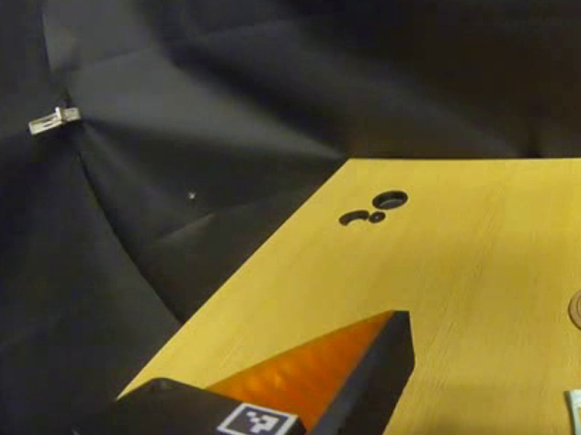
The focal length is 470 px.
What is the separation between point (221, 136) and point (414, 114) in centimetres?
34.5

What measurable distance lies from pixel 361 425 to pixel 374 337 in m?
0.041

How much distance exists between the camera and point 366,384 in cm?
11.9

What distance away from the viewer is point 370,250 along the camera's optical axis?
58.1 cm

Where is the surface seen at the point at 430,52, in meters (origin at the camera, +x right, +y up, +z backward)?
(0.185, 0.261, -0.573)

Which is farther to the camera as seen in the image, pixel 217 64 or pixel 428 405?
pixel 217 64

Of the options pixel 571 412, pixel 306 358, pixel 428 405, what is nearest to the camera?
pixel 306 358

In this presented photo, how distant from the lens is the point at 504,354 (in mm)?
373

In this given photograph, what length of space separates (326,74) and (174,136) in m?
0.305

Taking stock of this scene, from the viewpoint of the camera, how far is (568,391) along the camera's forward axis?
0.310 meters

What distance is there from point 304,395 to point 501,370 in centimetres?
31.4

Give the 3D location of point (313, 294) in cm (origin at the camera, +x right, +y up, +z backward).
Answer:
(2.1, -10.1, -53.9)

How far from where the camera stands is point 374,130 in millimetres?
731

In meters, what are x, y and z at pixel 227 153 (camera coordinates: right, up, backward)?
(-0.116, 0.120, -0.821)

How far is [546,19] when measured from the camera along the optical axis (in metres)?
0.451

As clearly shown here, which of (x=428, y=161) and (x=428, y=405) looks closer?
(x=428, y=405)

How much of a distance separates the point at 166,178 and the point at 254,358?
459 mm

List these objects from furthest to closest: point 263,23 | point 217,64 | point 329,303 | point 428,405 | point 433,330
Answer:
1. point 217,64
2. point 263,23
3. point 329,303
4. point 433,330
5. point 428,405

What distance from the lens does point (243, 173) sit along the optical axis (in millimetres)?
843

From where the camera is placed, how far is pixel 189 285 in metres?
0.830

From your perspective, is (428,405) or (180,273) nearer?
(428,405)

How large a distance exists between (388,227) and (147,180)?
45.7cm

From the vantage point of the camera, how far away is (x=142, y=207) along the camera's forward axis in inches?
32.52
